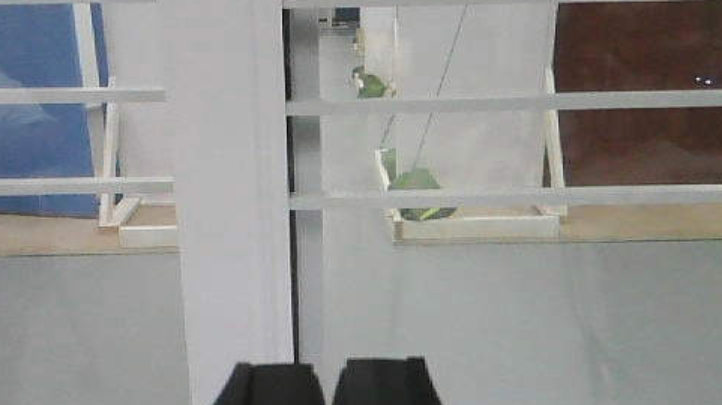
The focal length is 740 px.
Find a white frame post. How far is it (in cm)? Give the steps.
Pixel: (231, 167)
Edge pixels: (173, 158), (284, 149)
Span in pixels = √((284 - 173)² + (158 - 149)²) = 111 px
Real span ≈ 7.5 cm
Depth = focal length × real span / span in pixels = 740 × 7.5 / 111 = 50.0 cm
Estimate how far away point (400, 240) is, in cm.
53.6
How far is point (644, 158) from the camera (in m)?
0.51
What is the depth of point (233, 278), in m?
0.53
